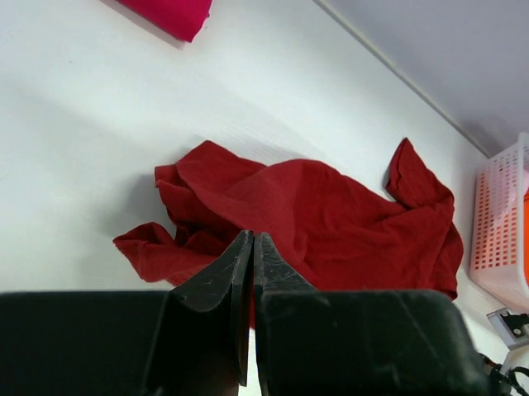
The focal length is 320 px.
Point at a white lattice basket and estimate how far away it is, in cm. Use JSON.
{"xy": [497, 260], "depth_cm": 56.4}
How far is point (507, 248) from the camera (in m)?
0.55
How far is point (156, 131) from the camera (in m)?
0.35
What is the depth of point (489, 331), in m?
0.61
